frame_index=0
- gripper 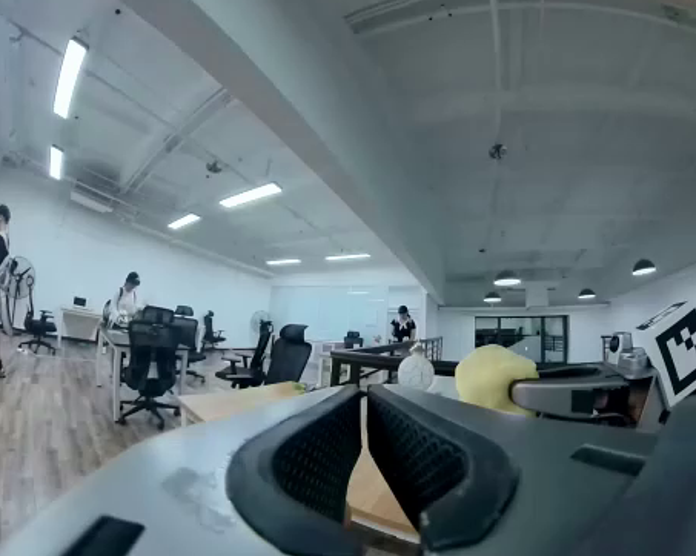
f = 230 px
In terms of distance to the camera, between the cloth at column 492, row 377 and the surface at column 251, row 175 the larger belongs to the surface at column 251, row 175.
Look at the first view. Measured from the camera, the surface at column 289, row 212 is 506 cm away.
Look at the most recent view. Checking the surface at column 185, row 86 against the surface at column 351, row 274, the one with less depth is the surface at column 185, row 86.
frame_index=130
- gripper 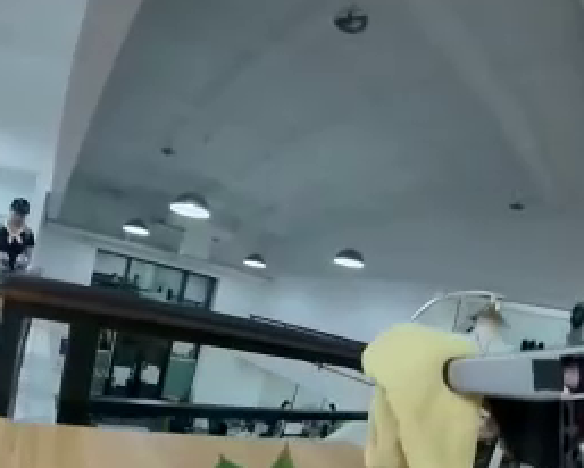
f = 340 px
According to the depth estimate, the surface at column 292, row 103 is 411 cm from the camera.
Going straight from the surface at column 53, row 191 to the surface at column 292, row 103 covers 332 cm.
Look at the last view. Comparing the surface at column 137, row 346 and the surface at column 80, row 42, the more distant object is the surface at column 137, row 346.
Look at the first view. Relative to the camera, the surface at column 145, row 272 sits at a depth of 442 cm.
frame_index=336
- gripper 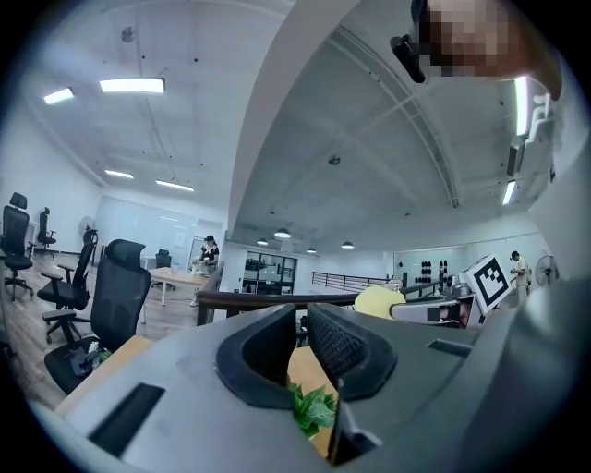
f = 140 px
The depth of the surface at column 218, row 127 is 222 cm.
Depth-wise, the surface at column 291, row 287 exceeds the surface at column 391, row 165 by 502 cm.
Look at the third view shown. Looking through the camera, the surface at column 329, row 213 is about 546 cm away.
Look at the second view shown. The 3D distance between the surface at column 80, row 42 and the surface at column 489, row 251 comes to 614 cm.
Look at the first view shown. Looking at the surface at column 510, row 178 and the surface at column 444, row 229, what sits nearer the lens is the surface at column 510, row 178.
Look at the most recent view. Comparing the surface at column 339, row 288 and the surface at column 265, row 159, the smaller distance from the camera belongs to the surface at column 265, row 159.
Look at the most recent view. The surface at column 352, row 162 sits 277 cm from the camera.
